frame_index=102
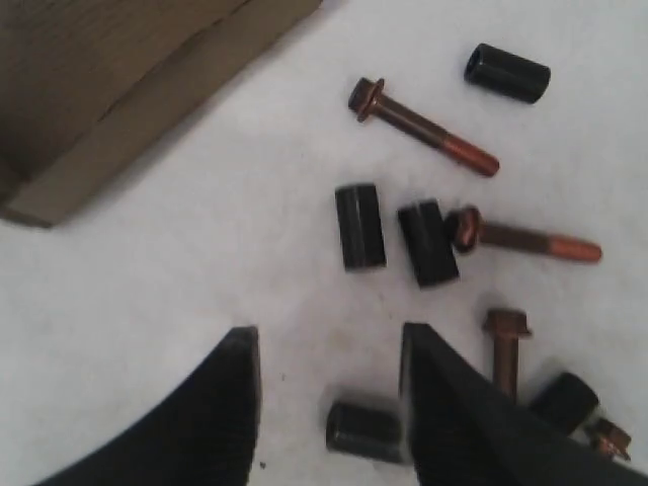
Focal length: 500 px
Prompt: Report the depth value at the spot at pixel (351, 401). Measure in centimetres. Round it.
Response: Roughly 21cm.

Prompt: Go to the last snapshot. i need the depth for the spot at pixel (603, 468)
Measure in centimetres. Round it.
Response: Roughly 6cm.

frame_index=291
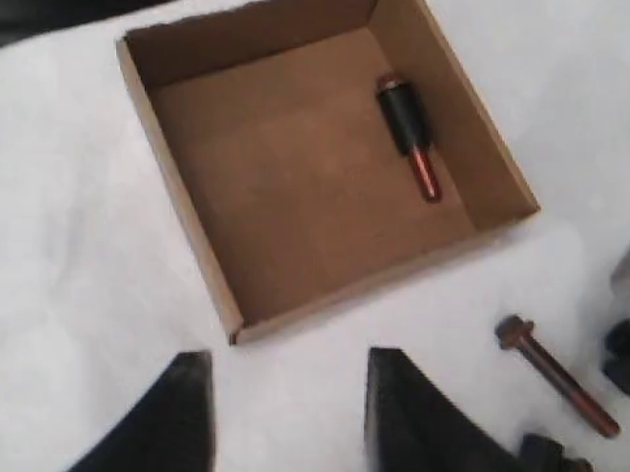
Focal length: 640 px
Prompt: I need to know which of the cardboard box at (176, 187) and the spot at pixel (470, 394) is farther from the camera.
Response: The spot at pixel (470, 394).

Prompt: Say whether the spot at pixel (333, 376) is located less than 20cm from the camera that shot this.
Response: No.

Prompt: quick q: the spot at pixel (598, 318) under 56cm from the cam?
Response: Yes.

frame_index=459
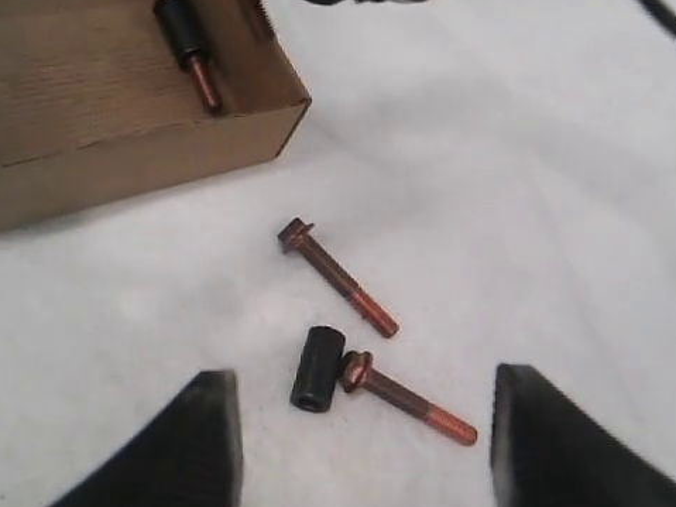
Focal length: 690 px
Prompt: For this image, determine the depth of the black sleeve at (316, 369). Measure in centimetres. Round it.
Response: Roughly 30cm.

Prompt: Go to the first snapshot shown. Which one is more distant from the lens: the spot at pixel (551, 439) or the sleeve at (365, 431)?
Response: The sleeve at (365, 431).

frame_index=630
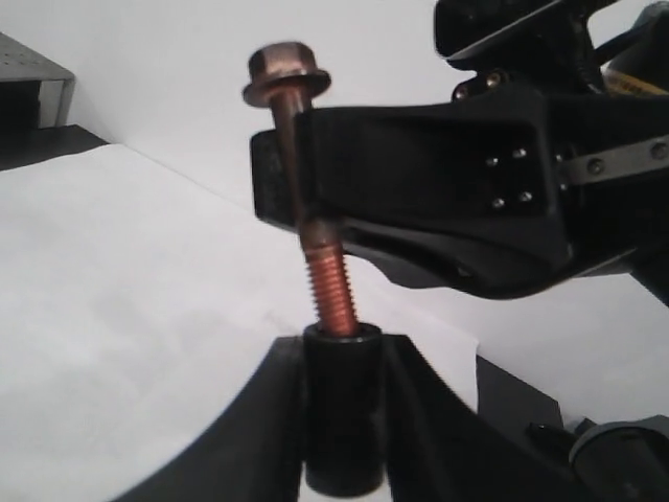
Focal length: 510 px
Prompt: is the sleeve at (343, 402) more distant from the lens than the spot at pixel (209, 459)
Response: Yes.

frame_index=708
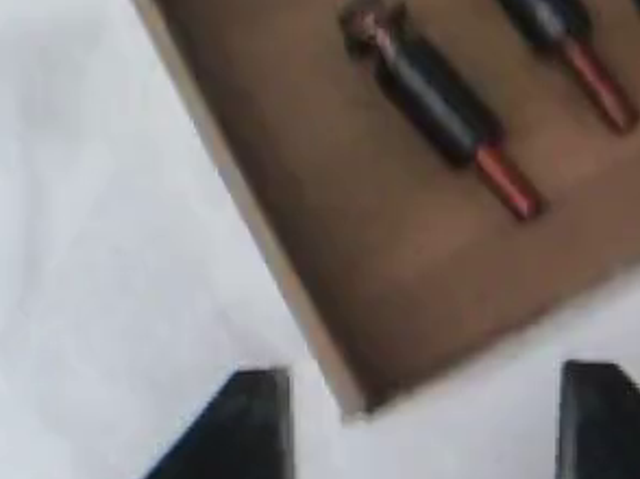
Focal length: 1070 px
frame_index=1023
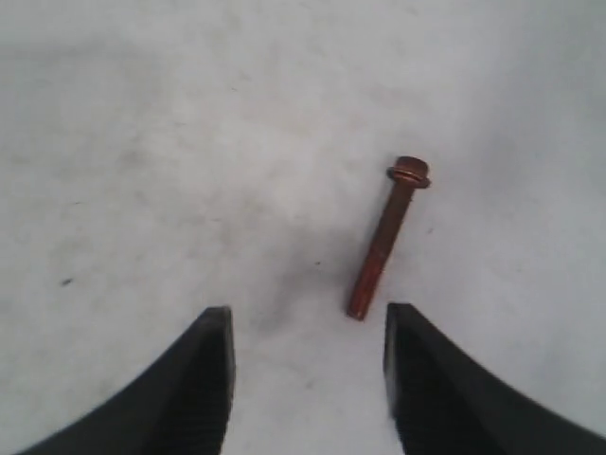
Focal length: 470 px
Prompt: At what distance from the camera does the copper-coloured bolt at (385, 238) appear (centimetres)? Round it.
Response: Roughly 19cm.

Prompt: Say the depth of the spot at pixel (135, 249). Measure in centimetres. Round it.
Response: Roughly 17cm.

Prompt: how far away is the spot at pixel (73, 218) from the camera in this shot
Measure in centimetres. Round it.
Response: Roughly 17cm.

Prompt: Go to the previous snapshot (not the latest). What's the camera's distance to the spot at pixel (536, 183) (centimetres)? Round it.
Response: Roughly 30cm.

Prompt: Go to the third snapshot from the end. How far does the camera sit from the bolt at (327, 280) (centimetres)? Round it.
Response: Roughly 11cm.

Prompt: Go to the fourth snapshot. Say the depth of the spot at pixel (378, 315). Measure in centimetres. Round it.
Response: Roughly 65cm.

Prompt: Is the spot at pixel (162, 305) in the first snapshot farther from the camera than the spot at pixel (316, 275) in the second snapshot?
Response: No.

